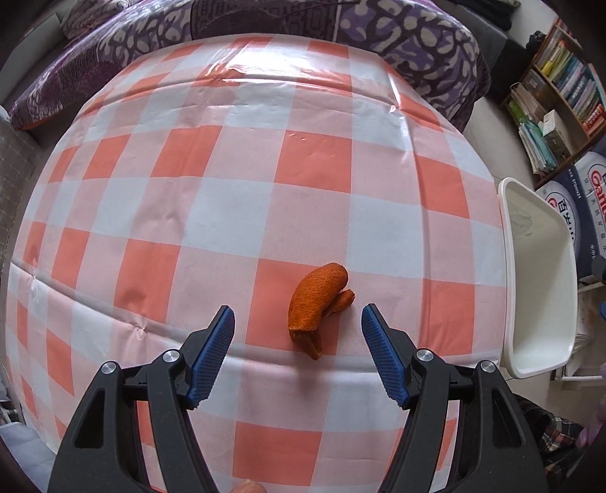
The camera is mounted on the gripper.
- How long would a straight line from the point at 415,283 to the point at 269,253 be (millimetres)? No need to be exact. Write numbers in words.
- One hundred one millimetres
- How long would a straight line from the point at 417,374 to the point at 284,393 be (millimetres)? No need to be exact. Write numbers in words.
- Eighty-nine millimetres
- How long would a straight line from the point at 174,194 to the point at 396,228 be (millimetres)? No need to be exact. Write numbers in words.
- One hundred sixty-nine millimetres
